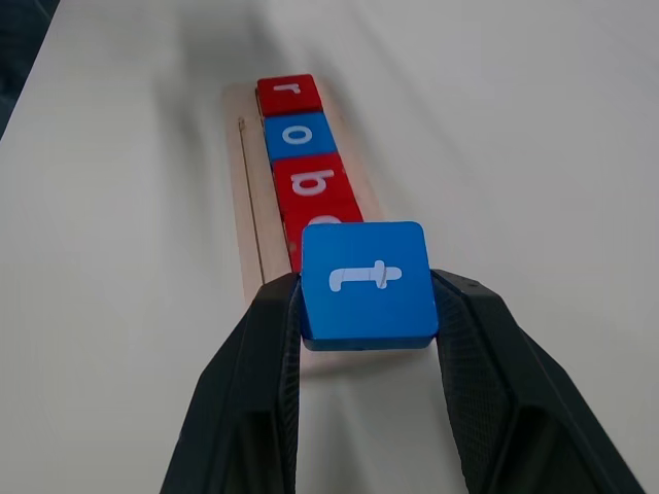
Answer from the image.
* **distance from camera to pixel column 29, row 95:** 23 centimeters.
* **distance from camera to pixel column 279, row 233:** 17 centimeters.
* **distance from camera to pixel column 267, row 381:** 6 centimeters.
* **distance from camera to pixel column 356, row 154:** 20 centimeters.
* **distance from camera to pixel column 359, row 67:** 25 centimeters.
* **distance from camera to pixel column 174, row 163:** 20 centimeters.
